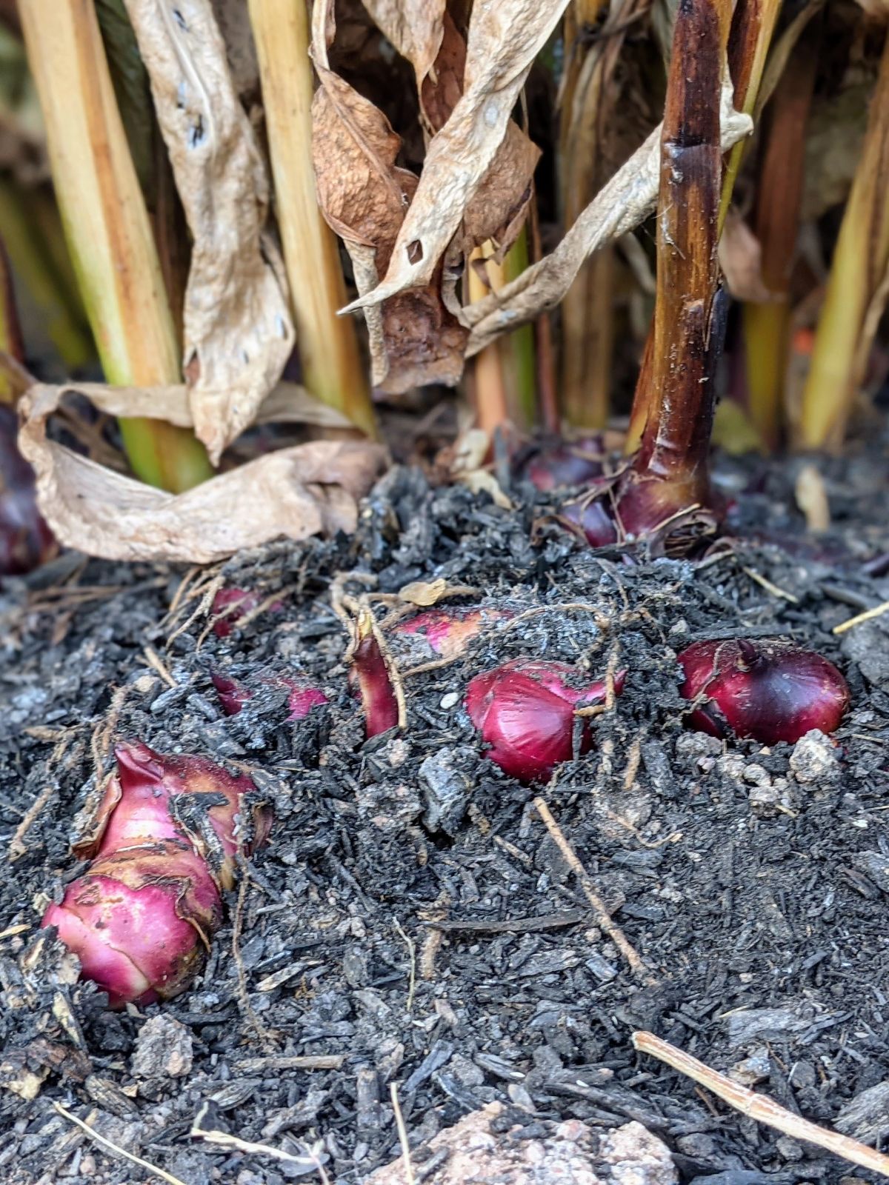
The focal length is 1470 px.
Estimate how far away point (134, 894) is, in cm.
40.7
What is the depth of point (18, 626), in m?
0.568
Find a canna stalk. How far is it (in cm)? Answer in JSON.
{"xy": [778, 243], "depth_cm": 63.2}
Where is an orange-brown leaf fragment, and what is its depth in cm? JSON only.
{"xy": [373, 236], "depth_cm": 48.6}
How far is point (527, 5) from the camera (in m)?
0.449
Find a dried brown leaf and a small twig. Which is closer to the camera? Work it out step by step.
Dried brown leaf: at (201, 509), depth ≈ 54.9 cm
Small twig: at (593, 895), depth ≈ 42.3 cm
Compare the depths: 42.3 < 54.9
Closer: small twig
